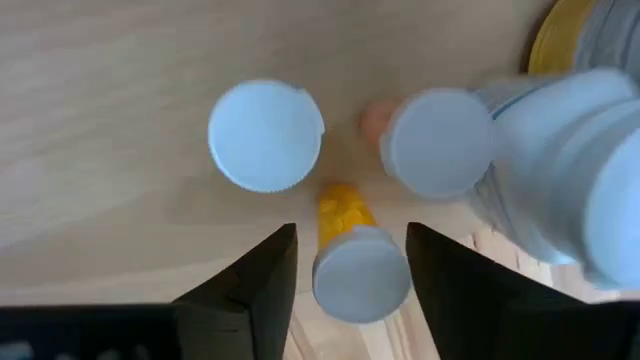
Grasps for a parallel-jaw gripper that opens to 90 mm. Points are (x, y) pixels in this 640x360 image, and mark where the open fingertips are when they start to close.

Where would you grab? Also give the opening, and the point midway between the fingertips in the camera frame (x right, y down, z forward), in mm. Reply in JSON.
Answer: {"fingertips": [[227, 62], [325, 187]], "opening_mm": 49, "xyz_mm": [-15, -17, 101]}

